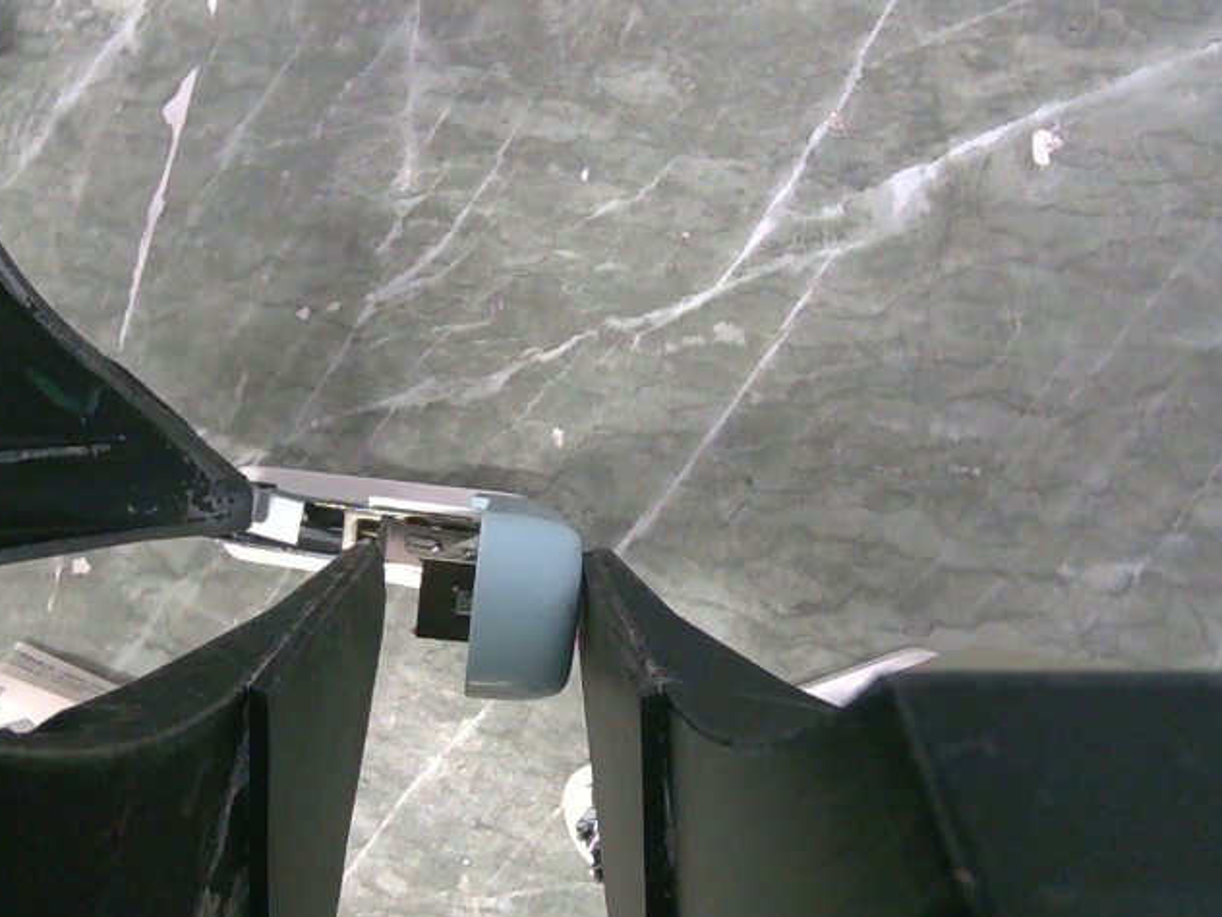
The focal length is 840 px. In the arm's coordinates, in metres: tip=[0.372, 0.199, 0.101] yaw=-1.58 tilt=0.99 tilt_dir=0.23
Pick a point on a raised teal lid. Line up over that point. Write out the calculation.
Raised teal lid: at (523, 602)
Where the gripper would land: (604, 552)
Gap right in the image ~ 0.013 m, after correcting for the viewing angle (in raw pixels, the point is left of the landing spot)
Gap up in the image ~ -0.005 m
Image right, in the arm's axes = (cos(yaw), sin(yaw)) = (cos(-1.58), sin(-1.58)) = (-0.009, -1.000)
Image up, in the arm's axes = (-sin(yaw), cos(yaw)) = (1.000, -0.009)
Move = gap right * image right + gap up * image up = 0.013 * (-0.009, -1.000) + (-0.005) * (1.000, -0.009) = (-0.005, -0.013) m
Target = tip + move = (0.372, 0.199) + (-0.005, -0.013) = (0.367, 0.186) m
Distance to move = sqrt((-0.005)**2 + (-0.013)**2) = 0.014 m
Lined up already (within 0.02 m)? 0.014 < 0.02, so yes
